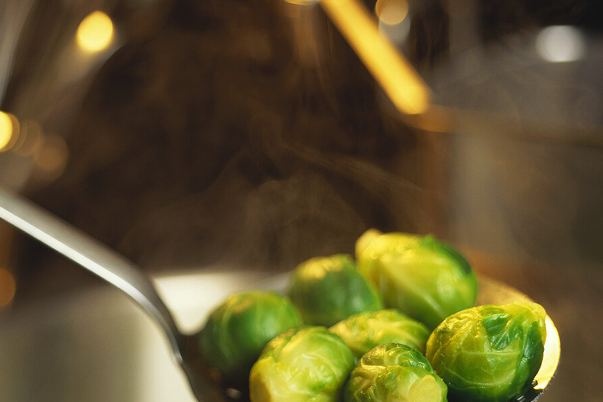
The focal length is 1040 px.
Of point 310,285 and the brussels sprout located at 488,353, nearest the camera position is the brussels sprout located at 488,353.
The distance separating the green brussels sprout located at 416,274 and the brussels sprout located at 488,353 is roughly 5 centimeters.
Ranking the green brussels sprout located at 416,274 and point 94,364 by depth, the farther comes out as point 94,364.
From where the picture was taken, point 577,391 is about 39 centimeters away.
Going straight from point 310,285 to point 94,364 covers 10 centimeters.
